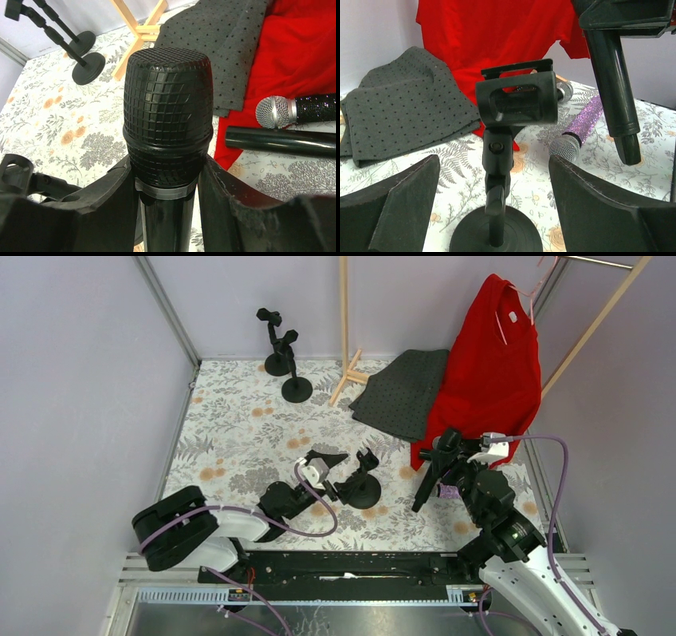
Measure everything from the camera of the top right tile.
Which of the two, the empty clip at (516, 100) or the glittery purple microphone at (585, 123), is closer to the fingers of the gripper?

the empty clip

